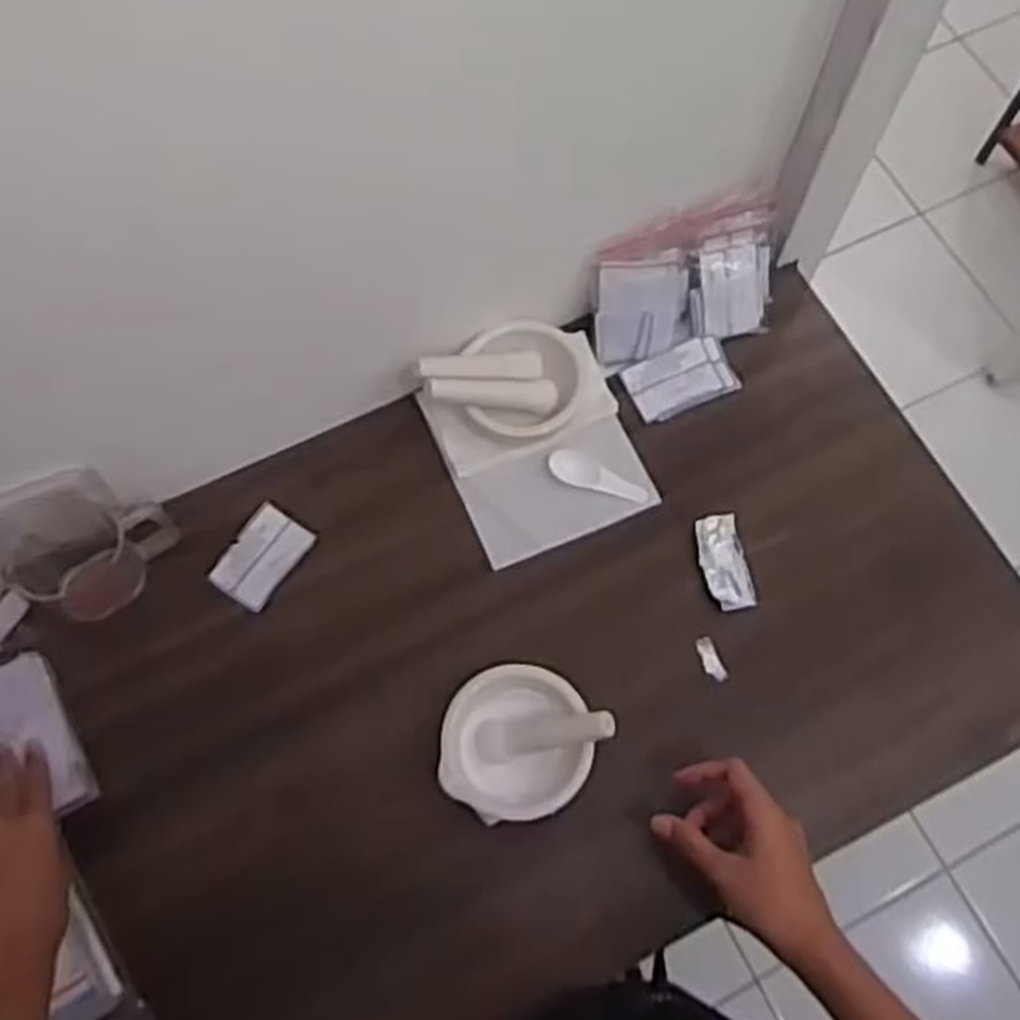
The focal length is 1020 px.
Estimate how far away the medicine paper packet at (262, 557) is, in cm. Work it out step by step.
Opposite edges: (292, 518), (231, 598)
Actual size ≈ 7.8 cm
Size in the image = √((292 − 231)² + (598 − 518)²) = 101 px
Distance from the camera = focal length × actual size / size in the image = 1020 × 7.8 / 101 = 78.8 cm
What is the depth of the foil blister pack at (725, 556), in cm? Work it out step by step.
Opposite edges: (710, 515), (736, 611)
Actual size ≈ 7.6 cm
Size in the image = √((736 − 710)² + (611 − 515)²) = 99 px
Distance from the camera = focal length × actual size / size in the image = 1020 × 7.6 / 99 = 78.3 cm
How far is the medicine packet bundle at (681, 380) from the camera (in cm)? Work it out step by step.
Opposite edges: (632, 402), (726, 358)
Actual size ≈ 8.5 cm
Size in the image = √((726 − 632)² + (402 − 358)²) = 104 px
Distance from the camera = focal length × actual size / size in the image = 1020 × 8.5 / 104 = 83.4 cm
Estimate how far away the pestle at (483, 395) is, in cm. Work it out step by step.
Opposite edges: (425, 393), (558, 393)
Actual size ≈ 10.2 cm
Size in the image = 558 − 425 = 133 px
Distance from the camera = focal length × actual size / size in the image = 1020 × 10.2 / 133 = 78.2 cm
